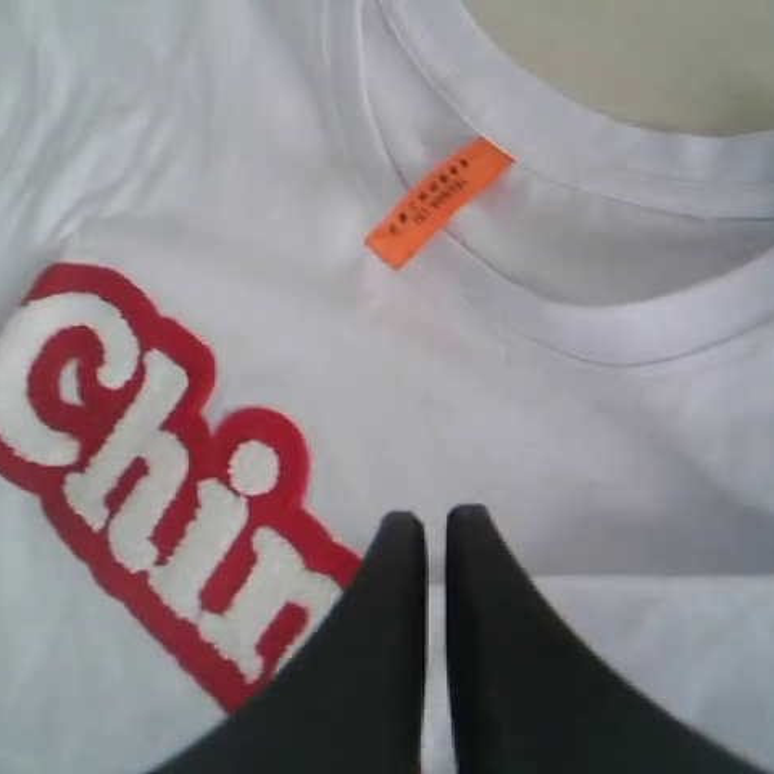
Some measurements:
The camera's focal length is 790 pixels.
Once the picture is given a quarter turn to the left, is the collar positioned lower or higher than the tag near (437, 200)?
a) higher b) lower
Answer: a) higher
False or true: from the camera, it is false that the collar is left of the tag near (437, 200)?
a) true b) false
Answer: a) true
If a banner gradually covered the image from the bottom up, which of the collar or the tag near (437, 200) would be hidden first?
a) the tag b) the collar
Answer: b) the collar
